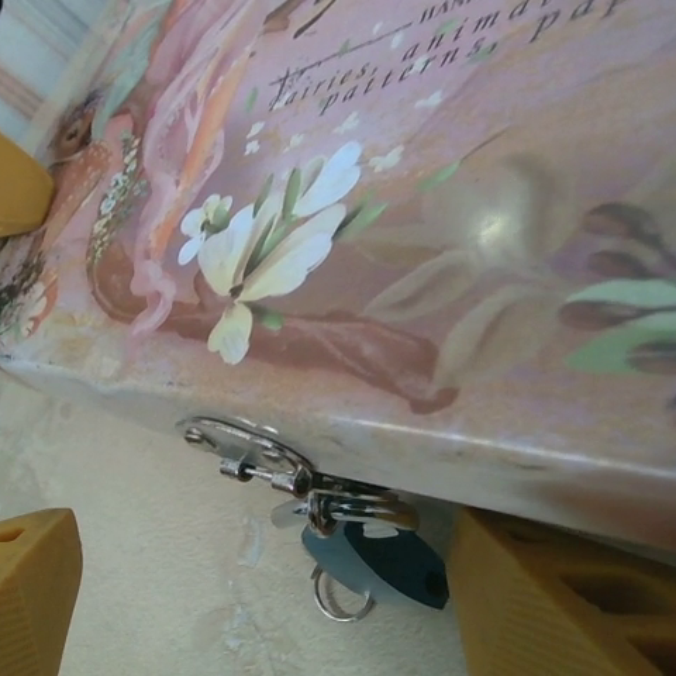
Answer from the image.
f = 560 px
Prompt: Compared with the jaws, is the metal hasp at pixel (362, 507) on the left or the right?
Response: right

